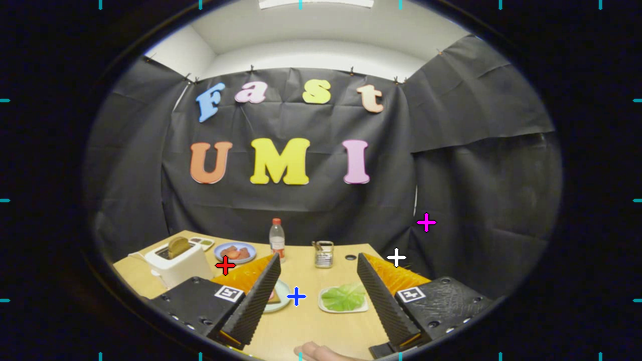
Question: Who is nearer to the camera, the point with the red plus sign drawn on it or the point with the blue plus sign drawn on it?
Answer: point with the blue plus sign drawn on it

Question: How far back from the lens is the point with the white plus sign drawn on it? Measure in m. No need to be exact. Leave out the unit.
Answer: 0.96

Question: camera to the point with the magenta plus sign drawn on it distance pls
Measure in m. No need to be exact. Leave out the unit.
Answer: 0.84

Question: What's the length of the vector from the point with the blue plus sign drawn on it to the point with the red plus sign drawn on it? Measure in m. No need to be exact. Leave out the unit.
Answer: 0.33

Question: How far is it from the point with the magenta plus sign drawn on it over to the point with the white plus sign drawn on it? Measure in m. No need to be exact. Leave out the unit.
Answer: 0.37

